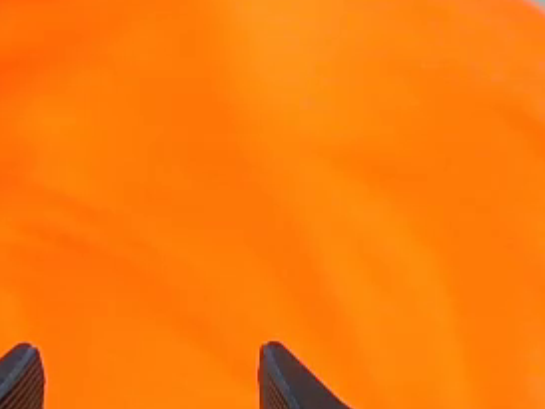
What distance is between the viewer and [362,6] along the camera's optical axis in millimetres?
348

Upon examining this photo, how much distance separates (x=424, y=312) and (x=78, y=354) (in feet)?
0.467

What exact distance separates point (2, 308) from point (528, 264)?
0.218m

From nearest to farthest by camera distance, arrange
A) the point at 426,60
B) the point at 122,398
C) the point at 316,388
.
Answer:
the point at 316,388
the point at 122,398
the point at 426,60

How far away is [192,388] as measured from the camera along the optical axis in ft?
1.043

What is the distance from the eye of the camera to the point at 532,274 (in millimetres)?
328

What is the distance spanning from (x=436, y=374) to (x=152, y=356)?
11.4 cm

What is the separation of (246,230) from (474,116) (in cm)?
10.4

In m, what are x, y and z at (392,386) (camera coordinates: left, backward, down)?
(-0.047, -0.319, 0.073)

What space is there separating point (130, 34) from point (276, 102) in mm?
71

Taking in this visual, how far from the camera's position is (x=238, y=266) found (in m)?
0.328

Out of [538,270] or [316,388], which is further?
[538,270]

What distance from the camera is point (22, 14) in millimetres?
344

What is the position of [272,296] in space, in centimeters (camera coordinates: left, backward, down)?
(0.1, -32.5, 3.8)

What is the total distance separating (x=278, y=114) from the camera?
340 mm

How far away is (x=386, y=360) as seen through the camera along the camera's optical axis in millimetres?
320

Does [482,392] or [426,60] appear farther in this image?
[426,60]

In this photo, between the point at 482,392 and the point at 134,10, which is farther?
the point at 134,10

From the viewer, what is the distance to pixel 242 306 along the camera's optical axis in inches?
12.77

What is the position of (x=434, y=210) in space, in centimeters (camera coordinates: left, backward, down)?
(-6.5, -33.2, 0.3)

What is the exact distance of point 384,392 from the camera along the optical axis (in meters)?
0.319

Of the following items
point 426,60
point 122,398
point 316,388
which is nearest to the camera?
point 316,388

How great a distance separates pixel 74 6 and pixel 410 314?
19.5 cm
